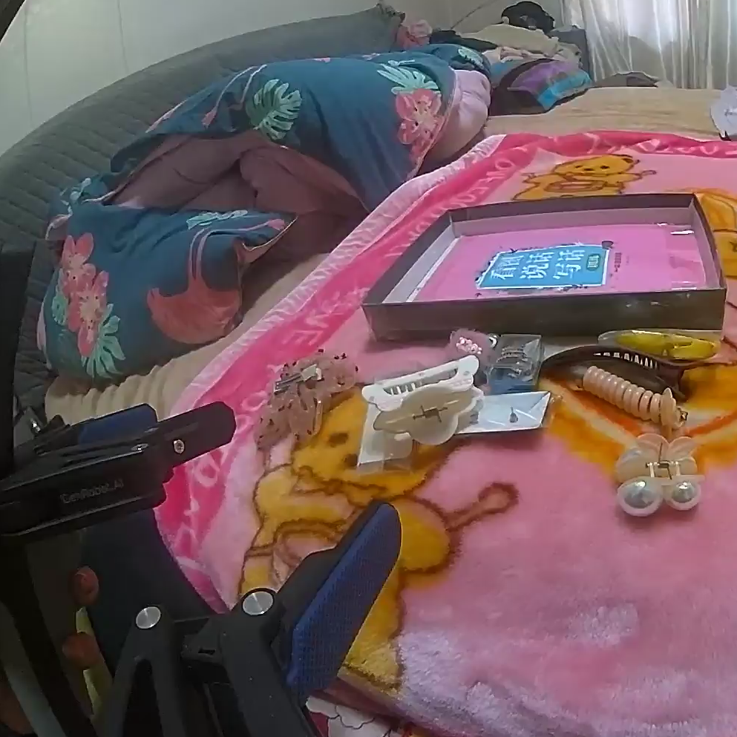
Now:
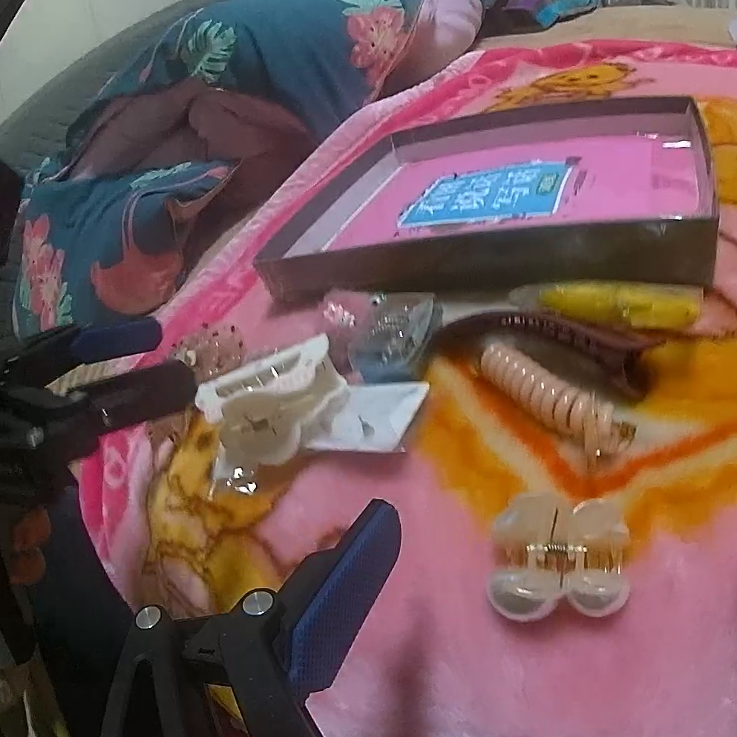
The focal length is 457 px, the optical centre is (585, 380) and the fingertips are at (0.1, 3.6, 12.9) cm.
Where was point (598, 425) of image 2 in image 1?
[670, 410]
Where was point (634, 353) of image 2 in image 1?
[682, 371]
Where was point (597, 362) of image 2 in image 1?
[659, 377]
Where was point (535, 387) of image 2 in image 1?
[625, 391]
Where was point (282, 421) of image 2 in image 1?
[447, 412]
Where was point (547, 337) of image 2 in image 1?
[625, 363]
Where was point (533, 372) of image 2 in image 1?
[621, 383]
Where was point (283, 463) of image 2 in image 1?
[442, 443]
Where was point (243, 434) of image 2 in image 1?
[414, 420]
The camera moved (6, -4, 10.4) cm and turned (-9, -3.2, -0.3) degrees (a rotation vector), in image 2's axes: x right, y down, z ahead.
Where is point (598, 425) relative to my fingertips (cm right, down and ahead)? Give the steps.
In image 1: (670, 410)
Lens distortion: small
Corrected for the turn = (670, 410) rotated by (9, 3.2, 0.3) degrees = (697, 338)
Shift in x = 697 − 598 = 99 px
Pixels from centre = 697 − 585 = 112 px
Depth = (focal length × move right − pixels from centre × move ahead) / shift = (457 × 6 − 112 × 10.4) / 99 = (2742 − 1164.8) / 99 = 1577.2 / 99 = 15.9 cm
Right of the camera = (x − centre x) × depth / focal length = (598 − 585) × 15.9 / 457 = 0.5 cm
Down from the camera = (y − centre y) × depth / focal length = (425 − 380) × 15.9 / 457 = 1.6 cm
Offset = (right, down, depth) − fingertips = (0.5, 1.6, 15.9) − (0.1, 3.6, 12.9) = (0.4, -2.0, 3.0) cm
Between the fingers? no
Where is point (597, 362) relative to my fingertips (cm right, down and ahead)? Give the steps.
In image 1: (659, 377)
Lens distortion: small
Corrected for the turn = (659, 377) rotated by (9, 3.2, 0.3) degrees = (687, 305)
Shift in x = 687 − 597 = 90 px
Pixels from centre = 687 − 585 = 102 px
Depth = (focal length × move right − pixels from centre × move ahead) / shift = (457 × 6 − 102 × 10.4) / 90 = (2742 − 1060.8) / 90 = 1681.2 / 90 = 18.7 cm
Right of the camera = (x − centre x) × depth / focal length = (597 − 585) × 18.7 / 457 = 0.5 cm
Down from the camera = (y − centre y) × depth / focal length = (362 − 380) × 18.7 / 457 = -0.7 cm
Offset = (right, down, depth) − fingertips = (0.5, -0.7, 18.7) − (0.1, 3.6, 12.9) = (0.4, -4.3, 5.8) cm
Between the fingers? no
